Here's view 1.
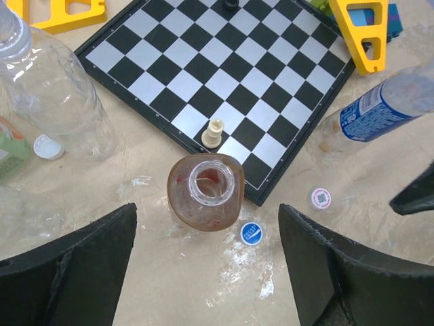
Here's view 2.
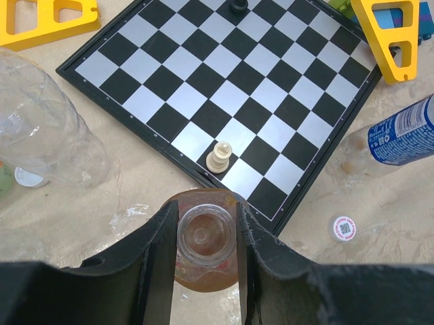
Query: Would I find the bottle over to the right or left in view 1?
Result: Left
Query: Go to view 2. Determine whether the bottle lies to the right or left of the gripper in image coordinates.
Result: Right
